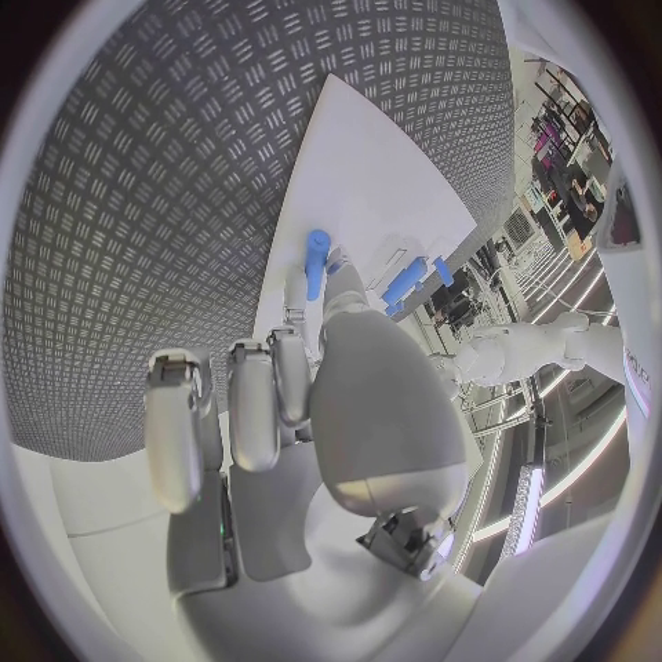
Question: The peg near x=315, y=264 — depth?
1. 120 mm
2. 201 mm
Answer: 1.

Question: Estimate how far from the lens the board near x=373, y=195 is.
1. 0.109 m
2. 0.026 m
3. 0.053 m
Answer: 1.

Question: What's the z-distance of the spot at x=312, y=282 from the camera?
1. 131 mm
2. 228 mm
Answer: 1.

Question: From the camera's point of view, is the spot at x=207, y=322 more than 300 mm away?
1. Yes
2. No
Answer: 2.

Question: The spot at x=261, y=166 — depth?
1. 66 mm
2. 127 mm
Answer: 1.

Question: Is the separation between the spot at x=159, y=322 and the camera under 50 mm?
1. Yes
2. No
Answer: 2.

